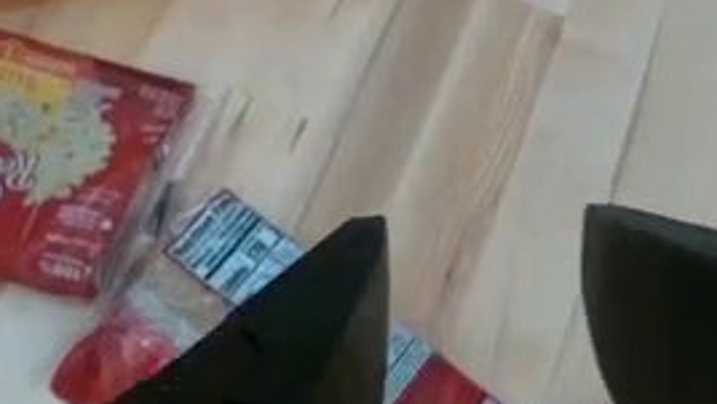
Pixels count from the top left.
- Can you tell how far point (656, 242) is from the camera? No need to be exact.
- About 86 mm
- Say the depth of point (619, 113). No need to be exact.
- About 409 mm
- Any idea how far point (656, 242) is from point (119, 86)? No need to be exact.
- About 343 mm
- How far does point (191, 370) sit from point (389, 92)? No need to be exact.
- About 343 mm
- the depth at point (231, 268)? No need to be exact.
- About 365 mm
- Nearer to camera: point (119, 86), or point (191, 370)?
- Point (191, 370)
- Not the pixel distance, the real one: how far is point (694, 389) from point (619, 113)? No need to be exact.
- About 353 mm
